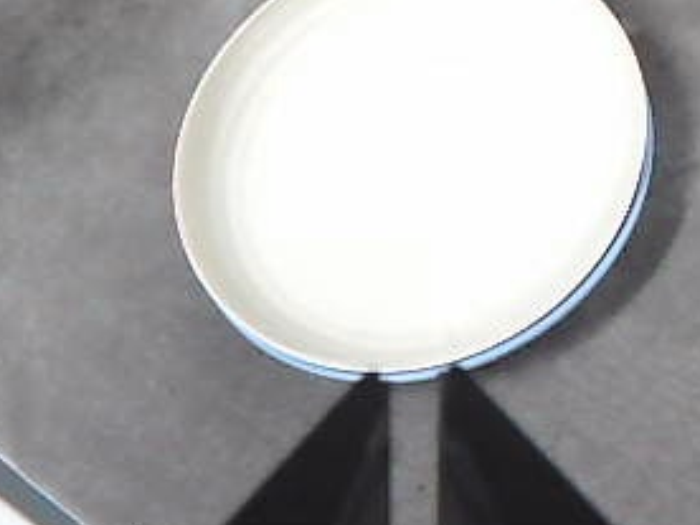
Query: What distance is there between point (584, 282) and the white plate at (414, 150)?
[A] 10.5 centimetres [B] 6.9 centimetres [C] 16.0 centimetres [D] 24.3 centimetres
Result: [A]
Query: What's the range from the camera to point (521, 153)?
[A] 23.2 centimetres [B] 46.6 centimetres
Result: [B]
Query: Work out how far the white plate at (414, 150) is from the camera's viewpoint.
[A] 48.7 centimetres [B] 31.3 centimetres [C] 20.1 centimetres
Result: [A]
